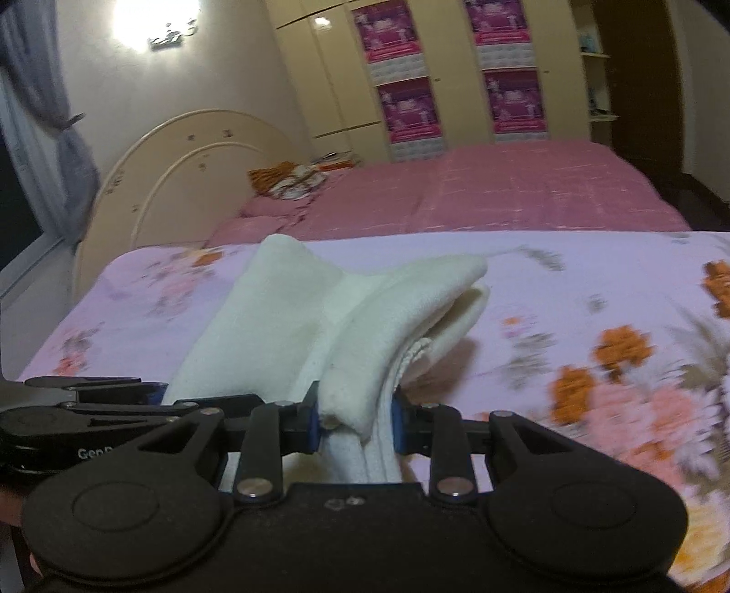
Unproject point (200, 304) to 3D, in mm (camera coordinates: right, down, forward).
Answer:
(-226, -10, 450)

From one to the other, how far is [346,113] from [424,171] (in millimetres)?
1049

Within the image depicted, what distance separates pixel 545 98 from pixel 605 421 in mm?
2385

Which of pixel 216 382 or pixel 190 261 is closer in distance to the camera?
pixel 216 382

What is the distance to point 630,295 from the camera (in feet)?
0.833

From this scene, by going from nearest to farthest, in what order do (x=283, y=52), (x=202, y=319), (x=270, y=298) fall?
(x=270, y=298) → (x=202, y=319) → (x=283, y=52)

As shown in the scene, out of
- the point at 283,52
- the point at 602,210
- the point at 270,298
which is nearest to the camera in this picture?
the point at 270,298

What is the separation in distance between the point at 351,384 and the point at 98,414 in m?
0.112

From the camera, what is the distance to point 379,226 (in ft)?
3.959

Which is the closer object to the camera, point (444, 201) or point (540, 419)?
point (540, 419)

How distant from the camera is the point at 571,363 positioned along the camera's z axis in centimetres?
23.0

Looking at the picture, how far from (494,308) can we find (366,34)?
7.764ft

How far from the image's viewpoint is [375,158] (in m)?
2.365

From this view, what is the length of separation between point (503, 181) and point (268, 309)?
123.8 cm

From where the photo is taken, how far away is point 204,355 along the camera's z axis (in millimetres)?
181

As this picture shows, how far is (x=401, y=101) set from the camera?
2029mm

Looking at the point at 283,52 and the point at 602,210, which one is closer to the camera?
the point at 602,210

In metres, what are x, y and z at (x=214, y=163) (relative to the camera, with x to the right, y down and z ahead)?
(-0.714, -0.736, 1.467)

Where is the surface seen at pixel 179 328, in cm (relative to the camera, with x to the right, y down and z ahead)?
(-24.5, 2.3, 42.1)

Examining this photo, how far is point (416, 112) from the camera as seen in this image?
2055 mm

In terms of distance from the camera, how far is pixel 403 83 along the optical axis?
1.933 metres

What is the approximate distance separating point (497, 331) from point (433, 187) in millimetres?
1147

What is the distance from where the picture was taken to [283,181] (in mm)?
1749
